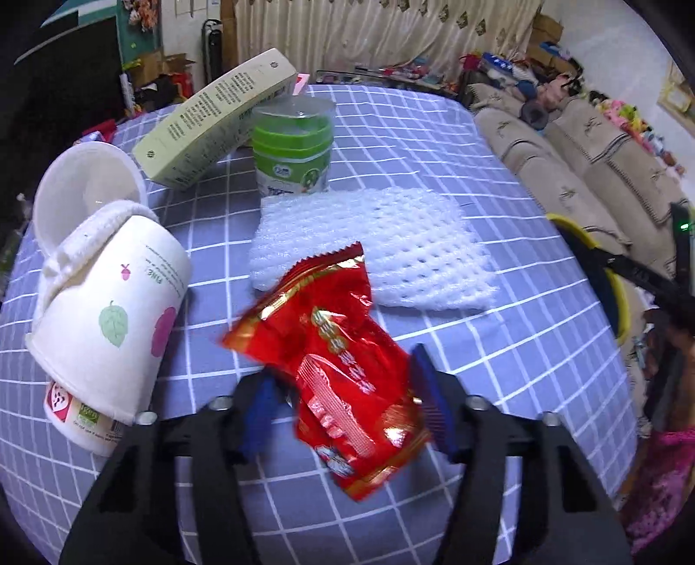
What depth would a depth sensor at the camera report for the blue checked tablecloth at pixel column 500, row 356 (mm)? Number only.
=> 133
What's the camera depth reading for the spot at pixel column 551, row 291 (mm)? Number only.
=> 166
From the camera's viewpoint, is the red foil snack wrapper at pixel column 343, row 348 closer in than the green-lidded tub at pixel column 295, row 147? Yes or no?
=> Yes
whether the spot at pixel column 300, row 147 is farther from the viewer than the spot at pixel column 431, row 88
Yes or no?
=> No
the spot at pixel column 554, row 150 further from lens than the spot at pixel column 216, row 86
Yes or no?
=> Yes
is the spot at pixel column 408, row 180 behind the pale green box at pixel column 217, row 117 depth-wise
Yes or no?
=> Yes
